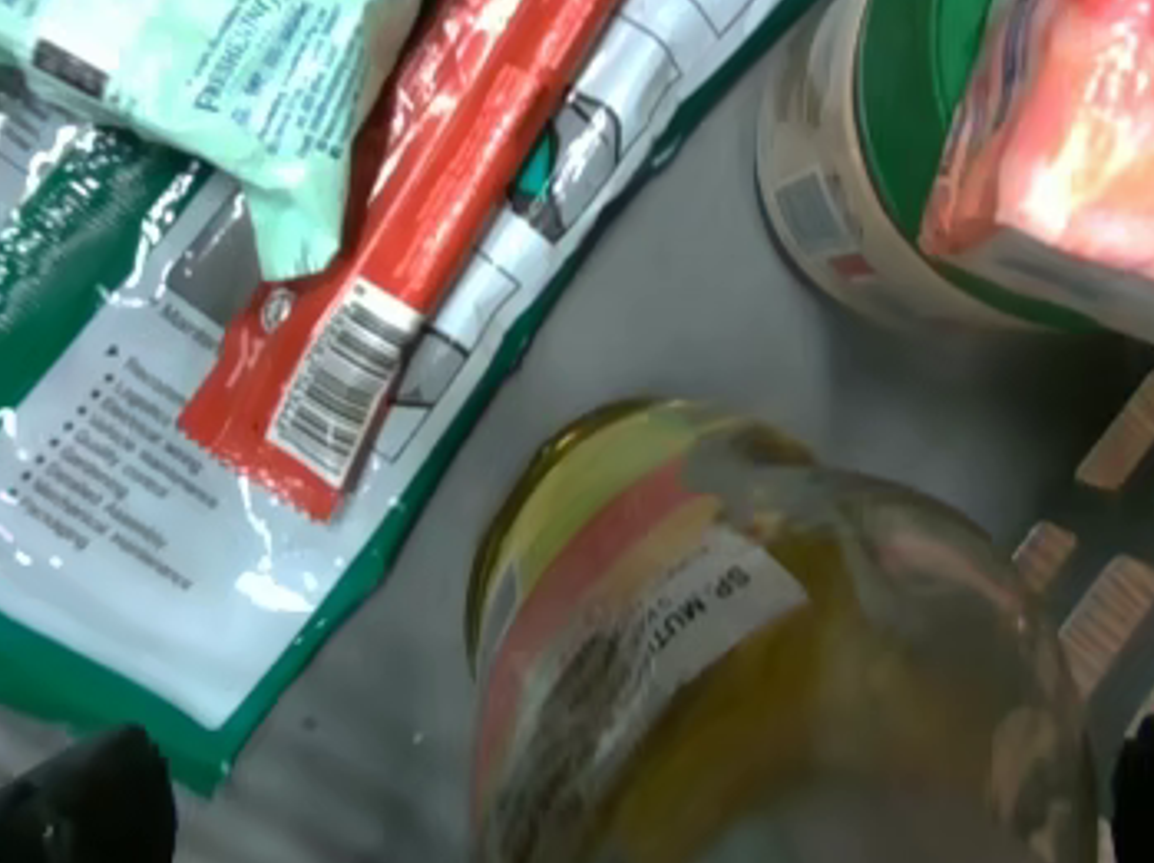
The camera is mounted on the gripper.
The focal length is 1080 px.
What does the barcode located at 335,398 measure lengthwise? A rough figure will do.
I'd say 3cm.
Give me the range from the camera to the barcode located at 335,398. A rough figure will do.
The depth is 18cm.
